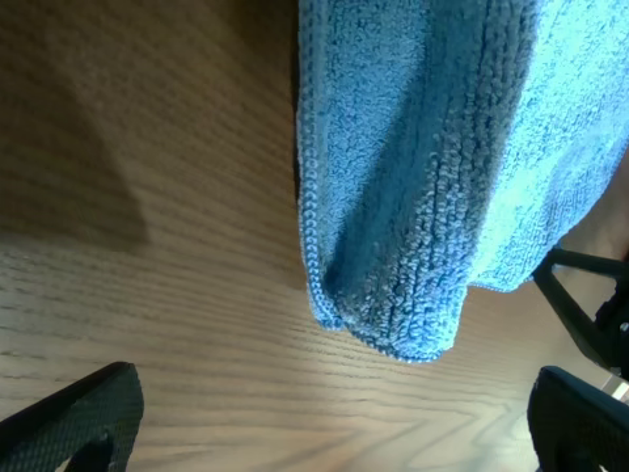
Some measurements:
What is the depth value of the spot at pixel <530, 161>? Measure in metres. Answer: I'd say 0.207 m.
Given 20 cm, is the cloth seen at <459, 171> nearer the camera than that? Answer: Yes.
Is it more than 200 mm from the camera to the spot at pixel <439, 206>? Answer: No.
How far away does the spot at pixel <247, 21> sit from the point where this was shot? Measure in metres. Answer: Estimated at 0.103 m.
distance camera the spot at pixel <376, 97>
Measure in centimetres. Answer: About 12.9 cm.
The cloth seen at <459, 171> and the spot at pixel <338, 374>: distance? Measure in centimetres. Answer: 13.3 cm or so.
